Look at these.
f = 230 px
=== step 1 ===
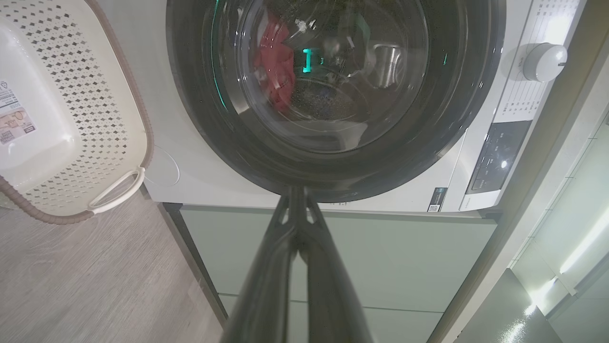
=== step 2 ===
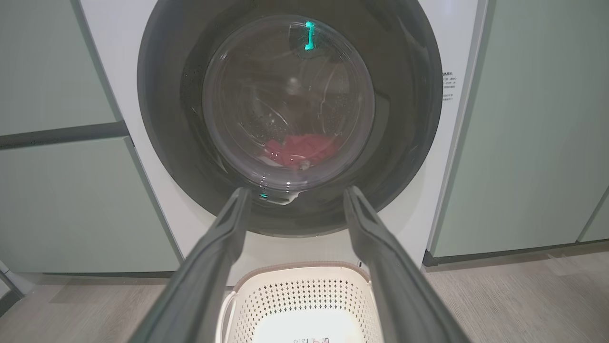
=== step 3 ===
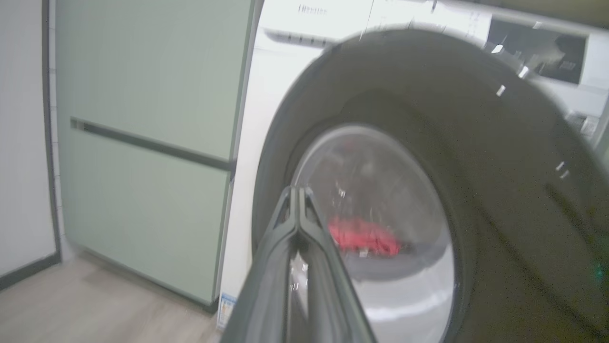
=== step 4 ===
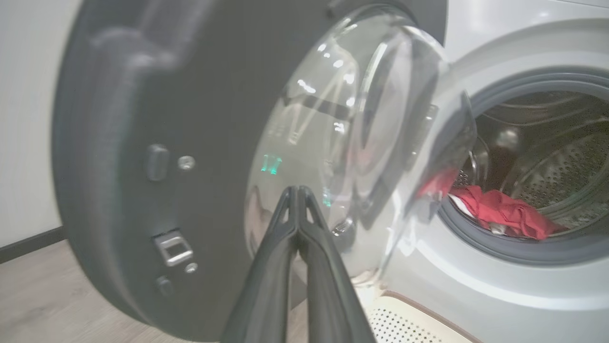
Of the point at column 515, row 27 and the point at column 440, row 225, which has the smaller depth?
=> the point at column 515, row 27
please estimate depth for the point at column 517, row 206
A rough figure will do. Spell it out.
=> four hundred seventy-eight millimetres
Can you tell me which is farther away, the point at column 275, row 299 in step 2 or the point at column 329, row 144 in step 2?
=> the point at column 275, row 299 in step 2
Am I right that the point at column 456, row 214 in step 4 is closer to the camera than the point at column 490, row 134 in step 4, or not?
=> yes
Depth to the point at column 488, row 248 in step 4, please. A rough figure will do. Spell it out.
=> four hundred fifty-seven millimetres
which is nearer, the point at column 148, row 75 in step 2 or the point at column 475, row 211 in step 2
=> the point at column 148, row 75 in step 2
